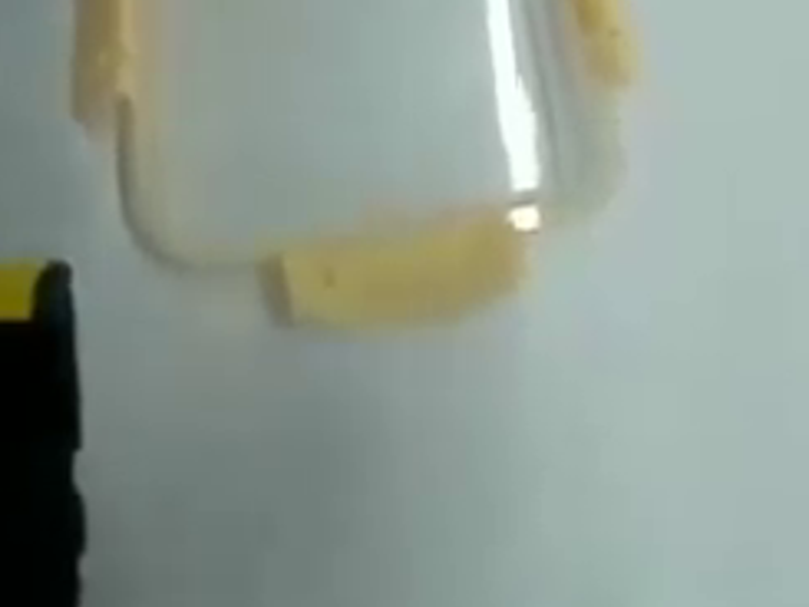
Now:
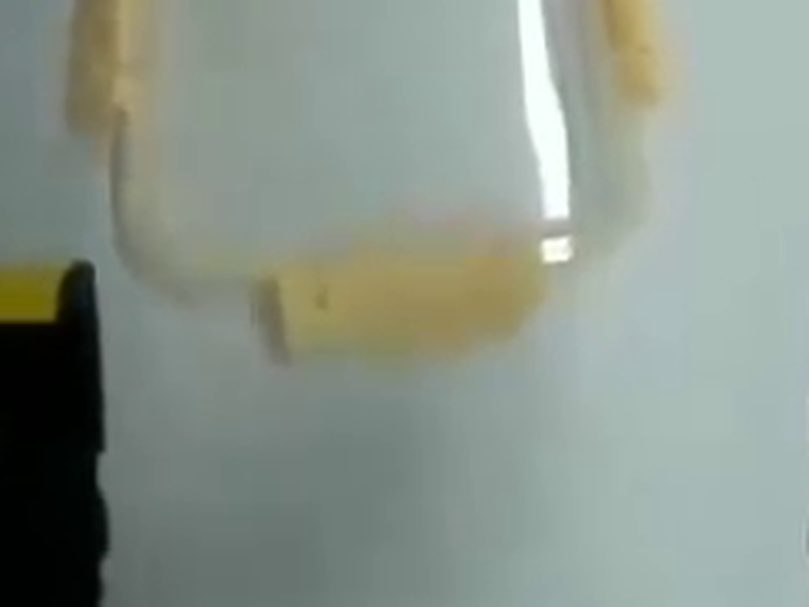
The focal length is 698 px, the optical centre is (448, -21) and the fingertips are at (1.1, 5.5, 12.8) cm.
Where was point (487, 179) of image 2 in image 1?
[467, 159]
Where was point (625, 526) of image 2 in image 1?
[611, 492]
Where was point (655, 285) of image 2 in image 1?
[628, 256]
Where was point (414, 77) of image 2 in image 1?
[398, 64]
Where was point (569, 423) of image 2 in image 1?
[552, 391]
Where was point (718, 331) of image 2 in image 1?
[690, 301]
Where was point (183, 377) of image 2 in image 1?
[185, 359]
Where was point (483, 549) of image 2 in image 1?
[477, 518]
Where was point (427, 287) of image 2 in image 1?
[417, 263]
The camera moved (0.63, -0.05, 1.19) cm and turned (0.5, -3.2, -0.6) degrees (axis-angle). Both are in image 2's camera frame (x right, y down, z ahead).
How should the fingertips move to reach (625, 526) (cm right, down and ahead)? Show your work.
In image 1: (611, 492)
Lens distortion: too large to triangulate
Estimated depth ≈ 14.3 cm
Right of the camera ≈ 4.9 cm
Down from the camera ≈ 15.0 cm
Offset = (right, down, depth) - fingertips = (4.9, 15.0, 14.3) - (1.1, 5.5, 12.8) = (3.8, 9.5, 1.5) cm
If I closed now, would that point be between the fingertips? no
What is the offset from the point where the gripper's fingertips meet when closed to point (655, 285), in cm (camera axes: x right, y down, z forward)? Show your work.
In image 1: (628, 256)
Lens distortion: too large to triangulate
Estimated depth ≈ 17.4 cm
Right of the camera ≈ 5.7 cm
Down from the camera ≈ 8.5 cm
Offset = (right, down, depth) - fingertips = (5.7, 8.5, 17.4) - (1.1, 5.5, 12.8) = (4.6, 3.0, 4.6) cm
If I closed now, would that point be between the fingertips? no
